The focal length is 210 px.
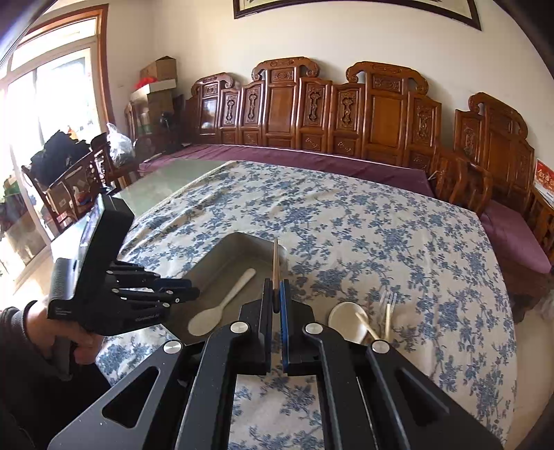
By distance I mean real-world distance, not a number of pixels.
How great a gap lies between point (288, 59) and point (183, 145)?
1206 millimetres

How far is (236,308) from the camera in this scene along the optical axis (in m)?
0.31

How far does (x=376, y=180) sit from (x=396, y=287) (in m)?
0.74

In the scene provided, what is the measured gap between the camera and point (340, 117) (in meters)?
1.15

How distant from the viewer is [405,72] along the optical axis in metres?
0.81

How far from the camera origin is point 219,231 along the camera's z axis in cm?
47.7

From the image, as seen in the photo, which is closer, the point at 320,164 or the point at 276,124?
the point at 320,164

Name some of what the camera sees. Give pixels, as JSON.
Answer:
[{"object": "chopstick", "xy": [275, 260]}]

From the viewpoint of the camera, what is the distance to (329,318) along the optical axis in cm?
26.7

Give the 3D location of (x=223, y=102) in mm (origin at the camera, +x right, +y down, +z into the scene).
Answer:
(-438, -1094, 1507)

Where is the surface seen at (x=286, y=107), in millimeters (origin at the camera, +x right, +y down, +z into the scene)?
(71, -873, 1287)

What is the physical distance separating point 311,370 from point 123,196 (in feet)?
3.06

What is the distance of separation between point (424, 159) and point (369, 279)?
1.09 m

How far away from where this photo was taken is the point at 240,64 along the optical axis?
1.29 meters

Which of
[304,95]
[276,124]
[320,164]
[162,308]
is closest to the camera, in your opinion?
[162,308]

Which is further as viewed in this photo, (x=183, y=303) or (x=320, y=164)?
(x=320, y=164)

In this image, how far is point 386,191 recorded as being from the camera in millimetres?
593

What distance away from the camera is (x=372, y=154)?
1.14 metres
